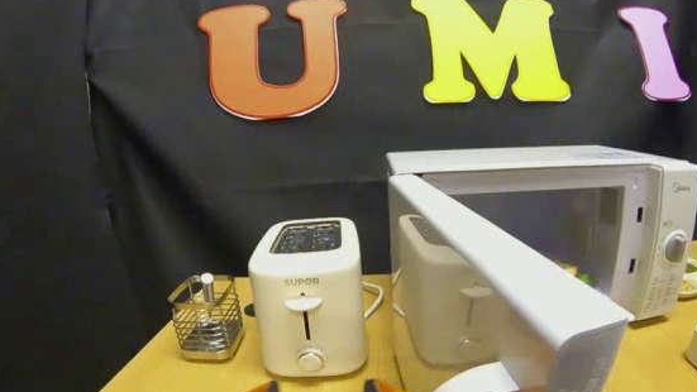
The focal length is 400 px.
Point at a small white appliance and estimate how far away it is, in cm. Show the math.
Pixel: (306, 256)
Opposite edges: (253, 304), (360, 293)
Apparent size = √((360 - 253)² + (304 - 293)²) = 108 px
True size ≈ 12.1 cm
Depth = focal length × true size / apparent size = 400 × 12.1 / 108 = 44.8 cm
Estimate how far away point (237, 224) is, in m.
0.863
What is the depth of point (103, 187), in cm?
81.7
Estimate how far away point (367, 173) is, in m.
0.849
